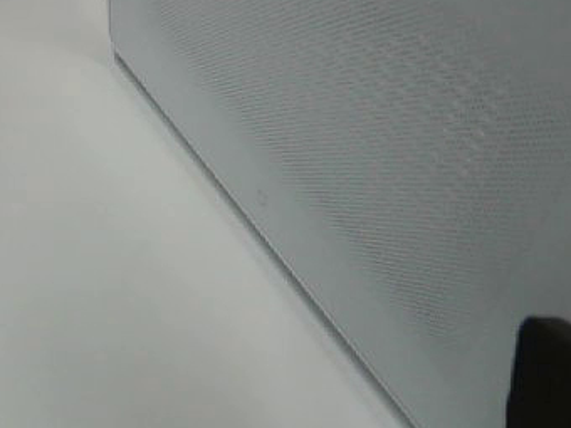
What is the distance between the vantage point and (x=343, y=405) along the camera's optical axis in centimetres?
39.9

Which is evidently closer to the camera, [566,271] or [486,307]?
[566,271]

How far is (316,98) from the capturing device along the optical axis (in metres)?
0.35

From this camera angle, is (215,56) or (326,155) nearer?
(326,155)

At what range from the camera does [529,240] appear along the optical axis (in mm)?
286

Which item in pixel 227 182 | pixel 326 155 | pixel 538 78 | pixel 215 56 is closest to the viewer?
pixel 538 78

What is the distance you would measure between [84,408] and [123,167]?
150 millimetres

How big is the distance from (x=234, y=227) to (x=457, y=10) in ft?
0.71

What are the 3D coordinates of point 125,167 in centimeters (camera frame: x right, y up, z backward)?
(-9.3, 2.7, -47.4)

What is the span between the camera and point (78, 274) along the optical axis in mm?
424

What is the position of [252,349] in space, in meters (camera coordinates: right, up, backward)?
(-0.016, -0.066, -0.410)

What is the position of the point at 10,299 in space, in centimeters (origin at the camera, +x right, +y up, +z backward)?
(-13.8, -4.4, -41.0)

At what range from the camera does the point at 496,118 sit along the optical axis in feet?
0.91

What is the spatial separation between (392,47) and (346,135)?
5.4cm

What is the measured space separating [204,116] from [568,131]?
0.770ft

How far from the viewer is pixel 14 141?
1.564 ft

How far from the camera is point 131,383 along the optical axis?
390 millimetres

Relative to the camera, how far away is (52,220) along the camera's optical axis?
444mm

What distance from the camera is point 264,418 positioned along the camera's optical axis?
38.9 cm

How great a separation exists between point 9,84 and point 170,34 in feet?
0.42

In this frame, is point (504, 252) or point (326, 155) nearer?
point (504, 252)

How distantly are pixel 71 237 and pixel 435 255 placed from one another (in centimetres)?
20.3

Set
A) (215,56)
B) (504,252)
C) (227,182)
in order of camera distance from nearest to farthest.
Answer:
1. (504,252)
2. (215,56)
3. (227,182)
